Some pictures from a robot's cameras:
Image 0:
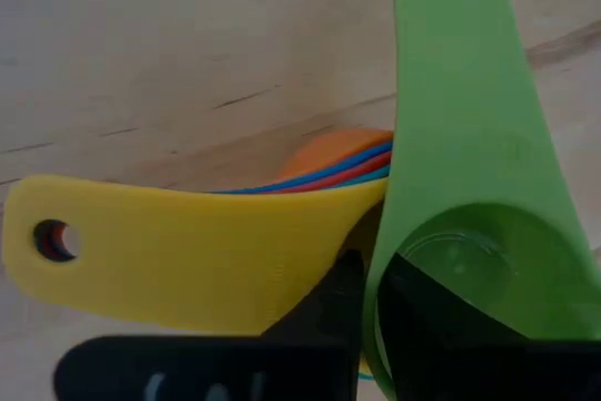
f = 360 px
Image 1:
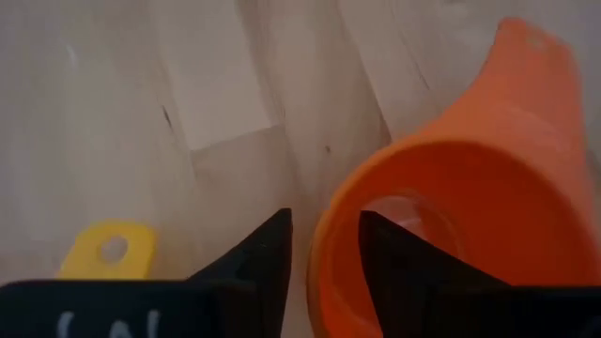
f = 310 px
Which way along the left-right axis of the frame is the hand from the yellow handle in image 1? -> right
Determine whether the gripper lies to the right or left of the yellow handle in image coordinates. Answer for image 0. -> right
